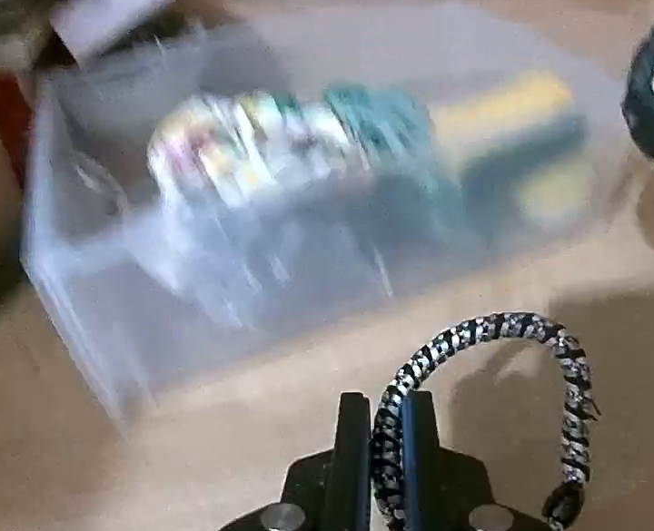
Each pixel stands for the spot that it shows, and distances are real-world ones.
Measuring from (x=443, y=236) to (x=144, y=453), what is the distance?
0.140 metres

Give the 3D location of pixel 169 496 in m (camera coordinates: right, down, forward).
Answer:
(-0.054, 0.076, 0.171)

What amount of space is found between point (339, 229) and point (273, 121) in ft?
0.157

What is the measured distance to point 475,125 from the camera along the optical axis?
8.48 inches

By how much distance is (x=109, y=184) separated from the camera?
288 mm

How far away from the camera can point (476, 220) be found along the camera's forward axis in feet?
0.717

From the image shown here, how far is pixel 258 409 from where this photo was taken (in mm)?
196

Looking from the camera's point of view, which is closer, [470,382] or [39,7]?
[470,382]

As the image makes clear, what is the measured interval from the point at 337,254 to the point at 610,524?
13.2cm

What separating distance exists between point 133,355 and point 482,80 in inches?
10.16

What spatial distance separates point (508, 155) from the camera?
19.8 centimetres

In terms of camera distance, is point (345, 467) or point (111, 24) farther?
point (111, 24)

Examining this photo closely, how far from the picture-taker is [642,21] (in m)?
0.441

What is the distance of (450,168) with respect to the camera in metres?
0.191

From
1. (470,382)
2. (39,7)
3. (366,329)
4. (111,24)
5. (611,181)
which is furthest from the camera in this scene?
(111,24)

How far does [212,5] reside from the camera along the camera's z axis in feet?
1.214

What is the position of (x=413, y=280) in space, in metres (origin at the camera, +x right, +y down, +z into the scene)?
(0.036, 0.006, 0.229)

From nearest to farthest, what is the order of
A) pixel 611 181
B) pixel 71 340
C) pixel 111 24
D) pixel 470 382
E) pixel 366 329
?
pixel 71 340, pixel 470 382, pixel 366 329, pixel 611 181, pixel 111 24

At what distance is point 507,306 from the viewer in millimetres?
228

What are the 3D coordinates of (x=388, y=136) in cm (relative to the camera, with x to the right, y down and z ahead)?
(2.4, -5.1, 21.6)

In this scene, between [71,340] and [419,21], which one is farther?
[419,21]

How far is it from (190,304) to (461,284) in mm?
119

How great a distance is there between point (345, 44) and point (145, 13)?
0.122 m
